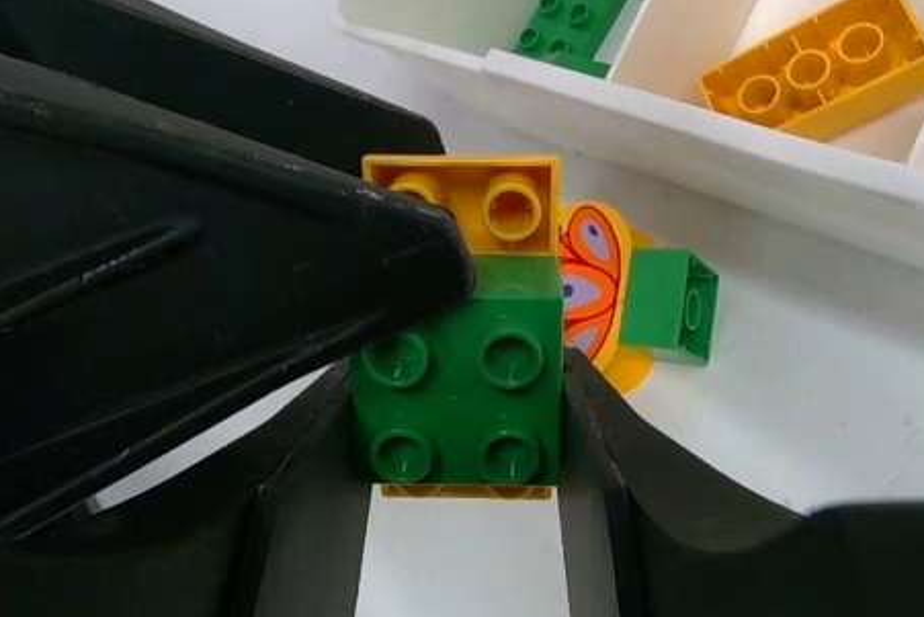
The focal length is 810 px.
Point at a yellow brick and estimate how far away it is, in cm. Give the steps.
Pixel: (847, 64)
Opposite edges: (795, 27), (848, 128)
Size in pixels = sqrt((848 - 795)^2 + (128 - 27)^2) = 114 px
True size ≈ 3.6 cm
Depth = focal length * true size / size in pixels = 810 * 3.6 / 114 = 25.6 cm
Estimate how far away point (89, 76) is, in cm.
13.1
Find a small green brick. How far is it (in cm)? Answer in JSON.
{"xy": [578, 11], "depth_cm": 31.6}
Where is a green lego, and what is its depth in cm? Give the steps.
Pixel: (459, 392)
Opposite edges: (351, 367), (560, 370)
Size in pixels = sqrt((560 - 351)^2 + (370 - 367)^2) = 209 px
True size ≈ 3.1 cm
Depth = focal length * true size / size in pixels = 810 * 3.1 / 209 = 12.0 cm
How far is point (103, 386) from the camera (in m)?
0.10
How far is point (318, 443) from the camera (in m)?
0.10
